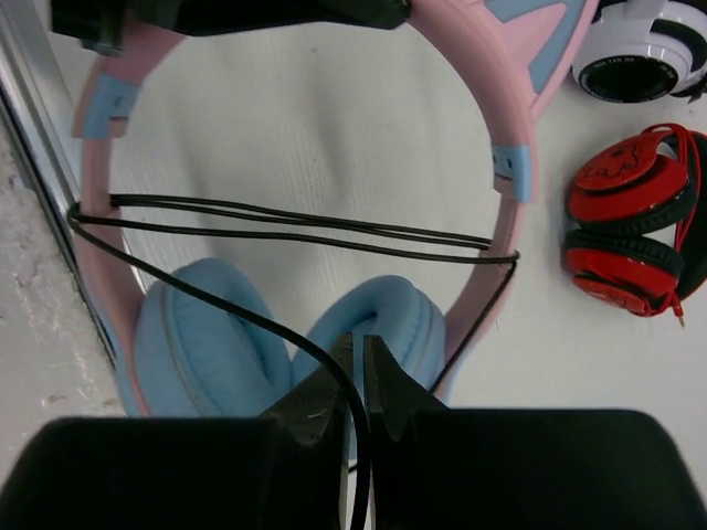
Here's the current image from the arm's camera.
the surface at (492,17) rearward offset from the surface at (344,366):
3.4 centimetres.
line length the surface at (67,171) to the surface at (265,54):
15.1 centimetres.
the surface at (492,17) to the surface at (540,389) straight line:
38.0 centimetres.
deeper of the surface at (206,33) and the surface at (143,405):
The surface at (143,405).
